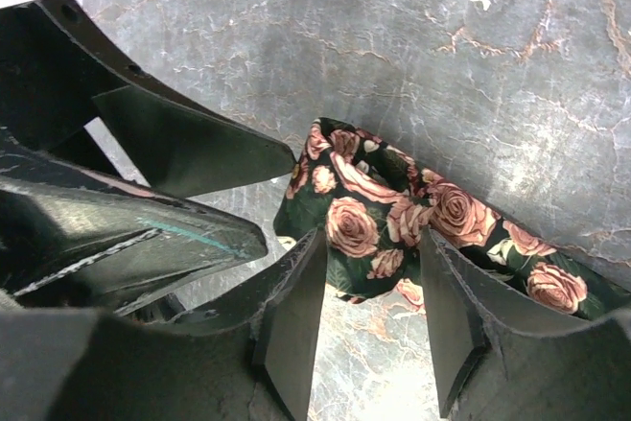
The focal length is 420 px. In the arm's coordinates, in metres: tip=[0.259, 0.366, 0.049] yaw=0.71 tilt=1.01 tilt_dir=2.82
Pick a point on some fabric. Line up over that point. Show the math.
Fabric: pixel (362, 193)
Spot straight below the gripper: (372, 238)
Offset right in the image ≈ -0.003 m
Offset up in the image ≈ 0.017 m
Image right, in the arm's axes = (cos(yaw), sin(yaw)) = (cos(0.71), sin(0.71)) = (0.758, 0.652)
Image up, in the arm's axes = (-sin(yaw), cos(yaw)) = (-0.652, 0.758)
Move = offset right × image right + offset up × image up = -0.003 × (0.758, 0.652) + 0.017 × (-0.652, 0.758) = (-0.013, 0.011) m
Target = tip + move = (0.259, 0.366) + (-0.013, 0.011) = (0.246, 0.377) m
Length of the move = √((-0.013)² + 0.011²) = 0.017 m
Already lined up (within 0.02 m)? 0.017 < 0.02, so yes
